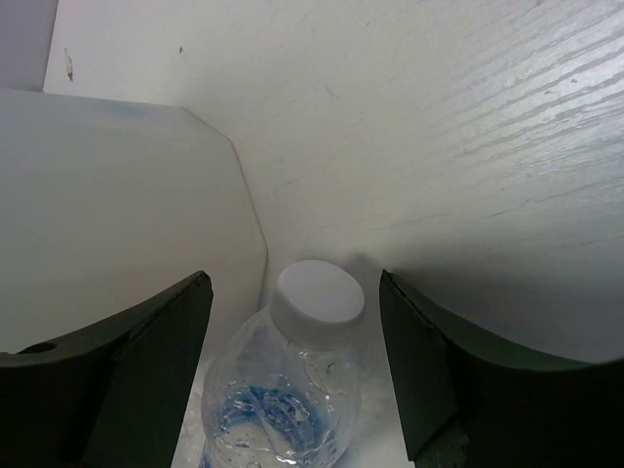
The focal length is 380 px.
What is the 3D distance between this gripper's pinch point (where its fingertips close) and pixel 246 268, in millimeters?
61

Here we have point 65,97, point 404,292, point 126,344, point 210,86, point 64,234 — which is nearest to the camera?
point 126,344

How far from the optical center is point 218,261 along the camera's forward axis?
0.190 m

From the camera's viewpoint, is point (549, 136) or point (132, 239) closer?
point (549, 136)

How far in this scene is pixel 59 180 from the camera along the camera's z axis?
0.144 meters

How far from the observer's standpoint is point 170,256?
171 millimetres

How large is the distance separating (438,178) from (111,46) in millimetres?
301

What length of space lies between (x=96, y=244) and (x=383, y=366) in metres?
0.127

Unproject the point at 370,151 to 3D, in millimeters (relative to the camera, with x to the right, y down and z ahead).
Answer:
(21, -32, 140)

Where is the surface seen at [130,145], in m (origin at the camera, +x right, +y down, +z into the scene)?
(-0.082, -0.042, 0.171)

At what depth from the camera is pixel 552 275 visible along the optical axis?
104mm

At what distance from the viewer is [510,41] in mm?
99

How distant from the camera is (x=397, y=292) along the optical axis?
0.404ft

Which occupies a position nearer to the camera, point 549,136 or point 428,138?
point 549,136

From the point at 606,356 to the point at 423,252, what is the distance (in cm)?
5.8

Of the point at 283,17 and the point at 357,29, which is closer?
the point at 357,29

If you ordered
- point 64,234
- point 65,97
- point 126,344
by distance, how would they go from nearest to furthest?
point 126,344, point 64,234, point 65,97

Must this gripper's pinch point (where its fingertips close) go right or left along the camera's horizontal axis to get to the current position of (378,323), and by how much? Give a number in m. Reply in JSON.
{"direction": "right", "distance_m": 0.034}

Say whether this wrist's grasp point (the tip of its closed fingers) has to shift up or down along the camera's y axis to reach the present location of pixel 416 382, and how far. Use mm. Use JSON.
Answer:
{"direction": "down", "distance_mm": 21}

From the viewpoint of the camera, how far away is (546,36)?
0.305 ft

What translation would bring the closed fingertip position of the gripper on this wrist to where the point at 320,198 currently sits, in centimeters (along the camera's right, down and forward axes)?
(1.0, -3.4, 1.6)

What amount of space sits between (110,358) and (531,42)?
0.123 meters

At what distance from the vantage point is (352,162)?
14.8 centimetres

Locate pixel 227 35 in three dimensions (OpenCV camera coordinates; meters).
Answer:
(-0.042, -0.101, 0.188)

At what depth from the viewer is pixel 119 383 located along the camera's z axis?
3.11 inches

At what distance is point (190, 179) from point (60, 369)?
13.3cm

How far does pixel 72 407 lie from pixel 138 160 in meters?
0.128
